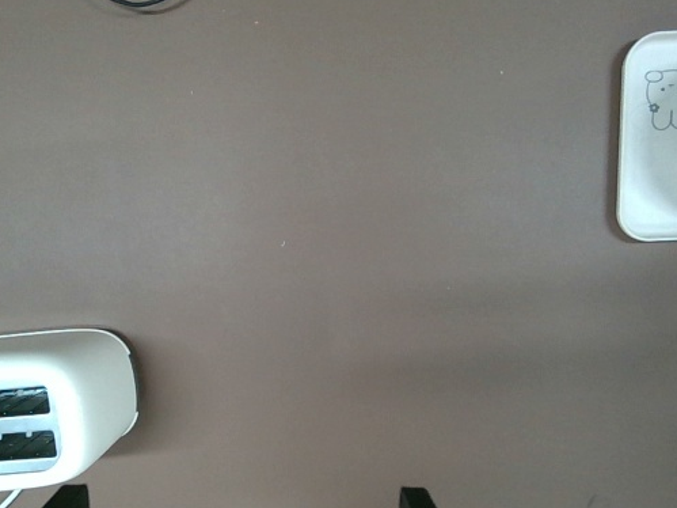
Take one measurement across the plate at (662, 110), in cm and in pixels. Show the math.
True span: about 22.3 cm
Edges: (662, 31), (662, 239)
Apparent span = 239 - 31 = 208 px
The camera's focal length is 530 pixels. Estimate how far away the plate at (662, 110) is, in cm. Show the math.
Depth = focal length * true span / apparent span = 530 * 22.3 / 208 = 56.8 cm
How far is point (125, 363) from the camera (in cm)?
60.0
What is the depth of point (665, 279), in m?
0.596
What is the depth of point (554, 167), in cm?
58.8
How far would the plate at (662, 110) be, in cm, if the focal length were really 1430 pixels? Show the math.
Depth = focal length * true span / apparent span = 1430 * 22.3 / 208 = 153.3 cm
